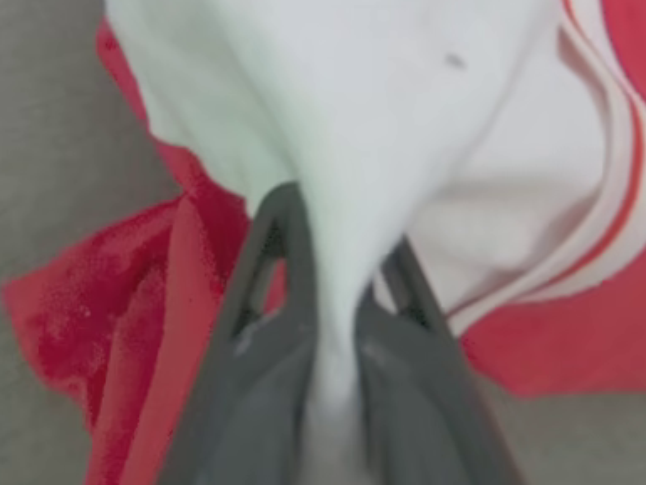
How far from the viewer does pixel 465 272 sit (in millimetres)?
122

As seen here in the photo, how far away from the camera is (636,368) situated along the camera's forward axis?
0.182 m

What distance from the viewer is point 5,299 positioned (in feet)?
0.580

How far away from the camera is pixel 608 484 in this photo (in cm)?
21.0

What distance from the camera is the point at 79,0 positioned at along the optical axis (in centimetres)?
20.8

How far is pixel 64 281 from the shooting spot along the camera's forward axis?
174 mm

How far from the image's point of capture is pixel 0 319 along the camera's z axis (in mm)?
185

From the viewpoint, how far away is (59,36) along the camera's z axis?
0.670ft

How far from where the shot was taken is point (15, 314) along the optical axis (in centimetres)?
17.5
